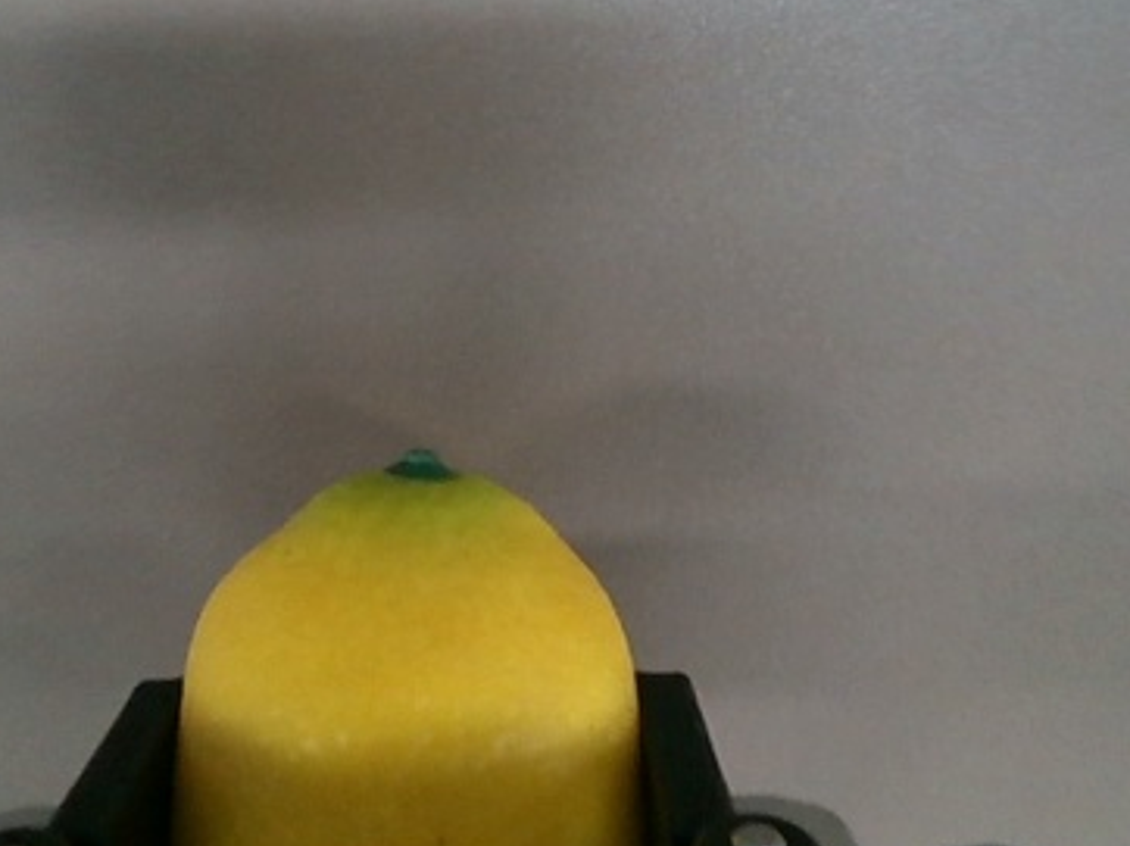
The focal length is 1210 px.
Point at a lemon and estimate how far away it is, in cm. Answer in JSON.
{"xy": [404, 819], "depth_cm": 12.1}
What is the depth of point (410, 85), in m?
0.172
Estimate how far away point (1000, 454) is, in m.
0.184
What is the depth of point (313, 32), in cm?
17.1
